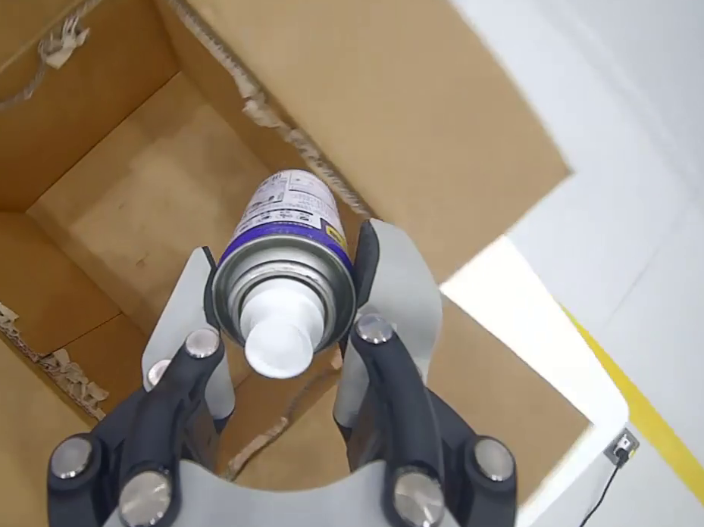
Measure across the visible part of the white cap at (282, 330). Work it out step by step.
True size ≈ 2.4 cm
Edge pixels: (282, 278), (282, 378)
Size in pixels = 378 - 278 = 100 px
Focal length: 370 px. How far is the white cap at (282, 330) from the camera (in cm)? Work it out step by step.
Distance from the camera = focal length * true size / size in pixels = 370 * 2.4 / 100 = 8.9 cm
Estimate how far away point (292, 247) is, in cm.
10.2
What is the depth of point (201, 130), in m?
0.383
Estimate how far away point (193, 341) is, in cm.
8.9
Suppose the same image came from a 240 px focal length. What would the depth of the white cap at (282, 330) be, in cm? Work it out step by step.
Distance from the camera = focal length * true size / size in pixels = 240 * 2.4 / 100 = 5.8 cm
